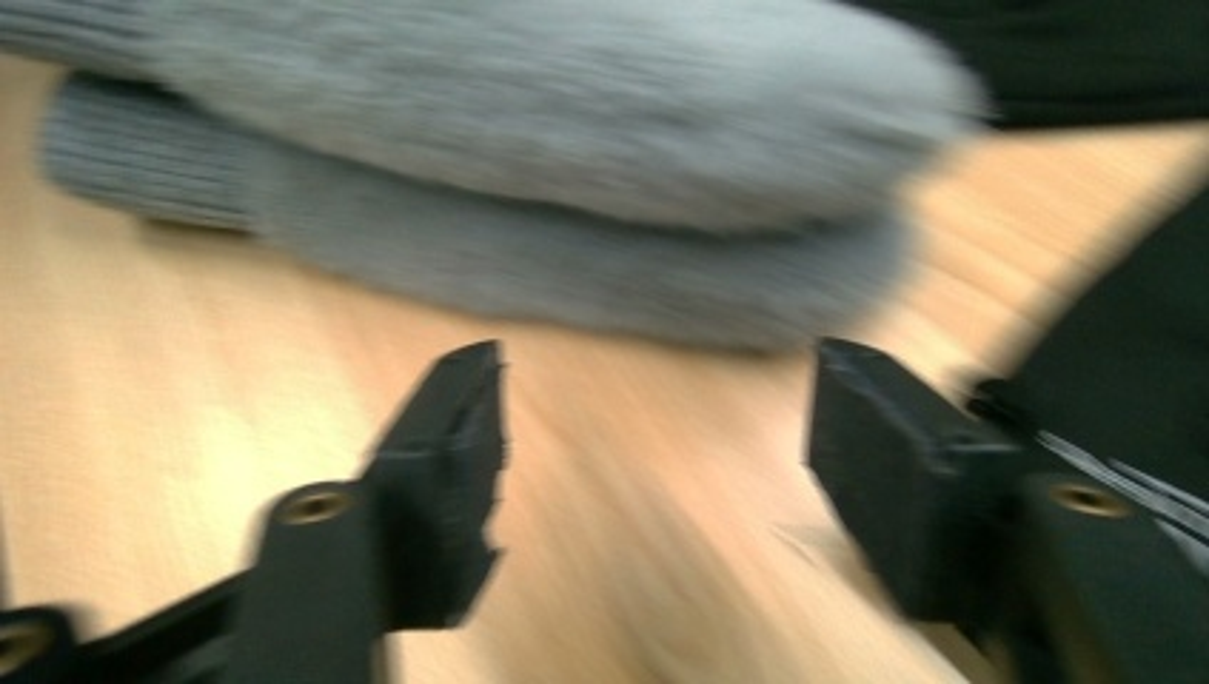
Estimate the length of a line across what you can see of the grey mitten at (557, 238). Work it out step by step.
True size ~ 21.9 cm
Opposite edges: (43, 155), (884, 292)
Apparent size = sqrt((884 - 43)**2 + (292 - 155)**2) = 852 px
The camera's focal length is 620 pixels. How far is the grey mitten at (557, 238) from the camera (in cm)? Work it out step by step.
Distance from the camera = focal length * true size / apparent size = 620 * 21.9 / 852 = 15.9 cm
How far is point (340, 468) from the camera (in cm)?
14.5
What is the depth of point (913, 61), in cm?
11.6
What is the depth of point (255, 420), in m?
0.152
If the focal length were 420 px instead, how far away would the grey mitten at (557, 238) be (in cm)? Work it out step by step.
Distance from the camera = focal length * true size / apparent size = 420 * 21.9 / 852 = 10.8 cm
